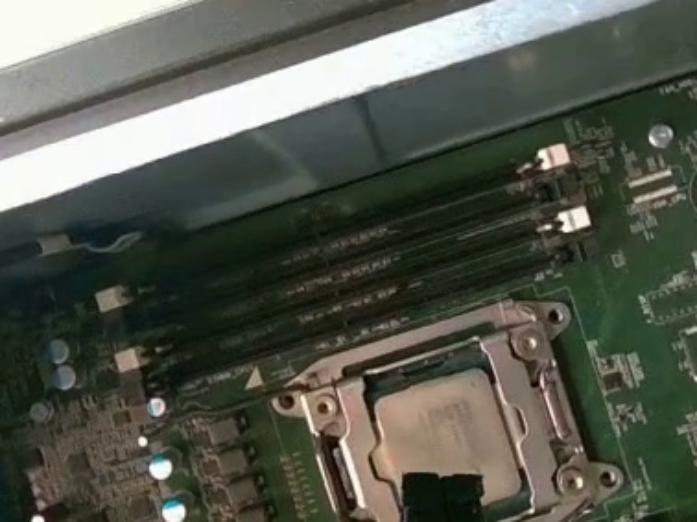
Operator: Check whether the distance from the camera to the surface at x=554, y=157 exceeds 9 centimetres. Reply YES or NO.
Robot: YES
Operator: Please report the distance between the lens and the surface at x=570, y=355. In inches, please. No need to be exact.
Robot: It's roughly 9 inches from the lens.
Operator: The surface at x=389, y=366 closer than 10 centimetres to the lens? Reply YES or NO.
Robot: NO
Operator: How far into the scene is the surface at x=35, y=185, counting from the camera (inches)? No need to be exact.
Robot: Approximately 4 inches.
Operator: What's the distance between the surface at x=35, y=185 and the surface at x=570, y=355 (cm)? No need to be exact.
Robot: It's about 18 centimetres.
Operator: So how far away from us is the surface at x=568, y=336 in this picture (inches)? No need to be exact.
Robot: It's about 9 inches away.
